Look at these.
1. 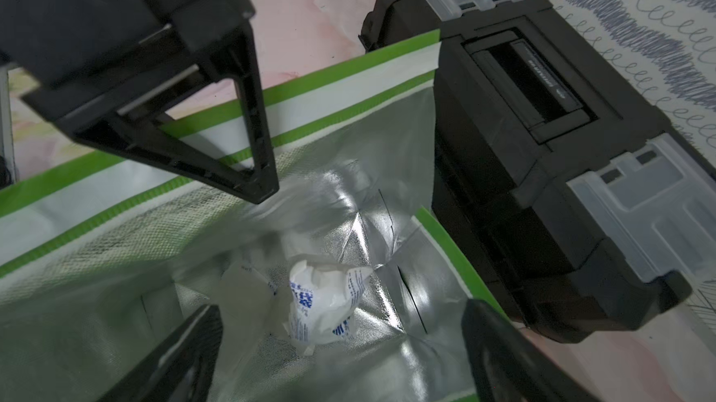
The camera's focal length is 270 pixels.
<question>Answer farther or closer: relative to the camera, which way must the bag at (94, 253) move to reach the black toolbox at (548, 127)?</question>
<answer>farther</answer>
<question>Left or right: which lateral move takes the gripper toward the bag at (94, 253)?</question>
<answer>left</answer>
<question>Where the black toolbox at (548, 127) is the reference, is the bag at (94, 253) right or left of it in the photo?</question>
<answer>left</answer>
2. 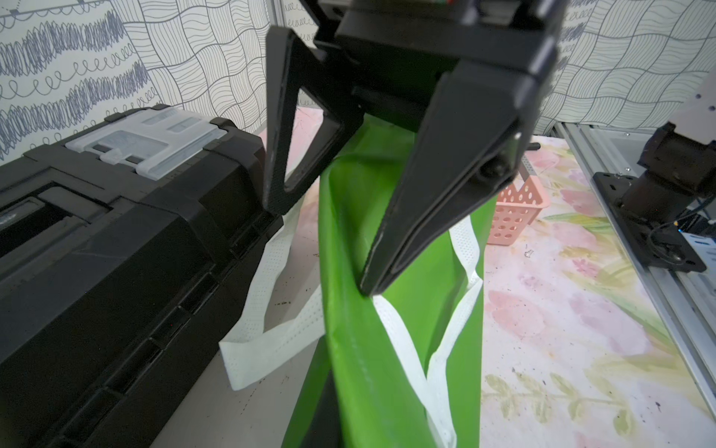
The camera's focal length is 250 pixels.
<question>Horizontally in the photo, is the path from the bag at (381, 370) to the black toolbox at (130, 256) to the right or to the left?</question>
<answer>left</answer>
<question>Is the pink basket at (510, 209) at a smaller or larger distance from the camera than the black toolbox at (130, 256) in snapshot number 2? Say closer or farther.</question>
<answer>farther</answer>
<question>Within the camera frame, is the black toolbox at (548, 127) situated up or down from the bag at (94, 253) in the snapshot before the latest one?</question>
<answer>up</answer>
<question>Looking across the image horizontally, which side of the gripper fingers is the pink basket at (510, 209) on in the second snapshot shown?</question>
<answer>right</answer>
